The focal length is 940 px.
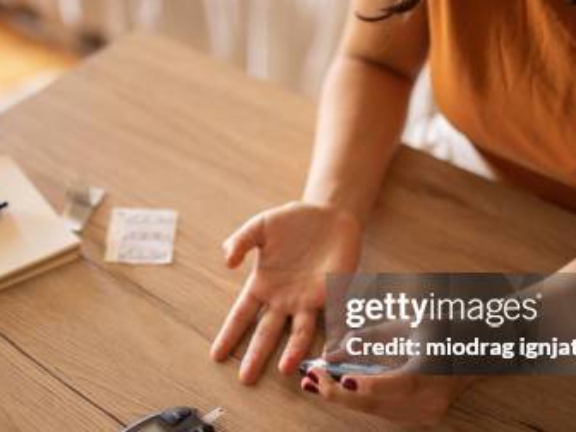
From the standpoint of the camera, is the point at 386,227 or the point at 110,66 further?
the point at 110,66

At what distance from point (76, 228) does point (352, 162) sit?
307 millimetres

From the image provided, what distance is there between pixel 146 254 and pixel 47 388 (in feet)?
0.61

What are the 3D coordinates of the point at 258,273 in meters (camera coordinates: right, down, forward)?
(-0.03, 0.06, 0.94)

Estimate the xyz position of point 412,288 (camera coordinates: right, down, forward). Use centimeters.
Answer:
(12, 7, 94)

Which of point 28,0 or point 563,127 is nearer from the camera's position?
point 563,127

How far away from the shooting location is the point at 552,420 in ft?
2.77

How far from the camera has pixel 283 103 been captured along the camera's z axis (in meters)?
1.17

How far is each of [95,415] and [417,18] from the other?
0.58 metres

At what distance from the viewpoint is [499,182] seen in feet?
3.56

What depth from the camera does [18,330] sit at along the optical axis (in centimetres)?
90

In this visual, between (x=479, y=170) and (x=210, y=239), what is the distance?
16.0 inches

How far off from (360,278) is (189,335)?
181 mm

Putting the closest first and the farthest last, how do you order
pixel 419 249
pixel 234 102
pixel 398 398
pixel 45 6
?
pixel 398 398 < pixel 419 249 < pixel 234 102 < pixel 45 6

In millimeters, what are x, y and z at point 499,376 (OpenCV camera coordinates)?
(193, 147, 879)

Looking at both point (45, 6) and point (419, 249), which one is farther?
point (45, 6)

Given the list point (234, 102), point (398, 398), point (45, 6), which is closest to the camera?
point (398, 398)

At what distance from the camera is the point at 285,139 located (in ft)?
3.67

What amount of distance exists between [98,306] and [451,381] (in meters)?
0.35

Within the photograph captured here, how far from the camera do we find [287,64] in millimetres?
2159

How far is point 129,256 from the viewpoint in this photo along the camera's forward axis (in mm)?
976

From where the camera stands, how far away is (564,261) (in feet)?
3.18

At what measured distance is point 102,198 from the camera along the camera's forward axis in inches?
40.8
